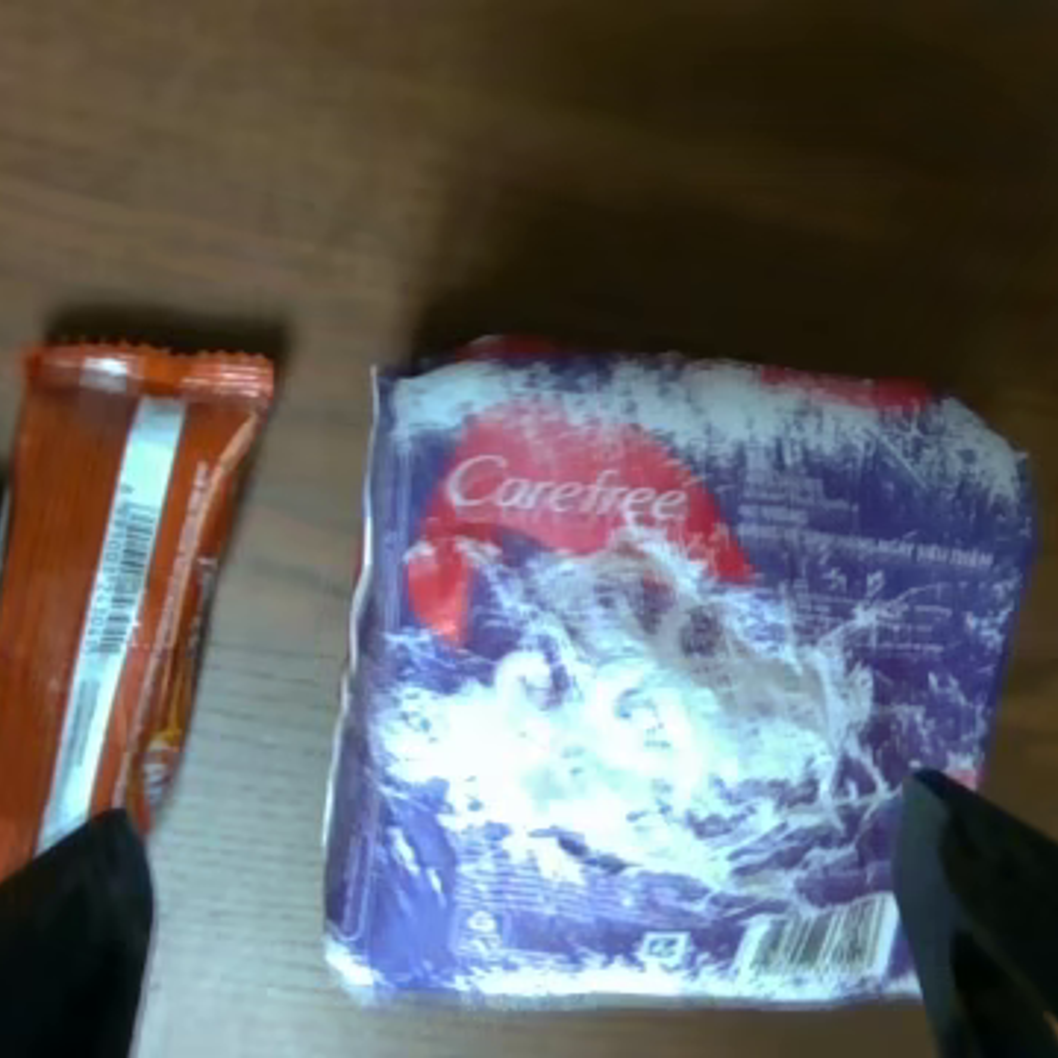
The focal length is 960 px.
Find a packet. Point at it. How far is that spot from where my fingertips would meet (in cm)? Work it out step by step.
Where the fingertips would meet: at (492, 875), depth: about 9.5 cm
Packet: at (700, 545), depth: about 16.0 cm
Forward = object depth - fingertip depth = 16.0 - 9.5 = 6.5 cm
Right of the fingertips: about 3.5 cm
Down from the fingertips: about -3.2 cm
Total distance = sqrt(forward^2 + right^2 + down^2) = sqrt(6.5^2 + 3.5^2 + (-3.2)^2) = 8.0 cm
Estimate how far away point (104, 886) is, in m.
0.085
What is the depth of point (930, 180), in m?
0.219
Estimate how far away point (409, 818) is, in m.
0.162
